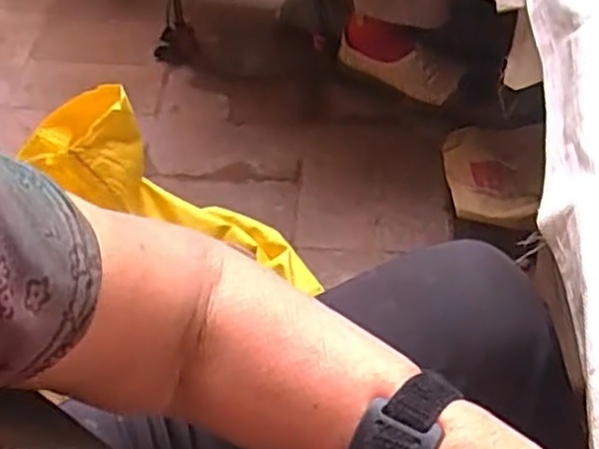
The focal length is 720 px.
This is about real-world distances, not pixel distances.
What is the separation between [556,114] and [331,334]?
1.058 feet

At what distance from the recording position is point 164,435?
43.9 cm

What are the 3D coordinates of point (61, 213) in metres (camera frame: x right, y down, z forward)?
(-0.089, -0.004, 0.281)

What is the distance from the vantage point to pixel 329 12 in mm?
1126

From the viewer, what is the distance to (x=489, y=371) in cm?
44.4

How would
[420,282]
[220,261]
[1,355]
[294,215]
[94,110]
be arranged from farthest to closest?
[294,215] → [94,110] → [420,282] → [220,261] → [1,355]

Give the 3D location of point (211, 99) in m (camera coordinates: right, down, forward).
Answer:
(-0.138, -0.198, 1.150)

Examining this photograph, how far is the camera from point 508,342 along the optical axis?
1.451 feet

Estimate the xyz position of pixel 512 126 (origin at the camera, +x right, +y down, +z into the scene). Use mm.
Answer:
(318, -147, 1042)

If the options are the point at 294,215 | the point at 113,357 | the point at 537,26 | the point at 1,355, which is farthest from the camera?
the point at 294,215

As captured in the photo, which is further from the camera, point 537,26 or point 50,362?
point 537,26

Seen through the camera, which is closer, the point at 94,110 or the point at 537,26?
the point at 537,26

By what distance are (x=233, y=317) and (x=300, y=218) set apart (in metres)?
0.661

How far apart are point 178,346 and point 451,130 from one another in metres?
0.822

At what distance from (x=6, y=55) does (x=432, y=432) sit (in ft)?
3.779

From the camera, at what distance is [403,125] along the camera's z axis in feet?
3.649

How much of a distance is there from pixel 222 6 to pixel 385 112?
15.05 inches

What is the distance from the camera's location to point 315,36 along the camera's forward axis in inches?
46.26

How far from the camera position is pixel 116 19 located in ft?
4.123

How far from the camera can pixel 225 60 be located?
1.193 metres

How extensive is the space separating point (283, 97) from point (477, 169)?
342 mm

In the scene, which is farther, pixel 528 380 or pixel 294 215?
pixel 294 215

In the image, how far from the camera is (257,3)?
1322 millimetres
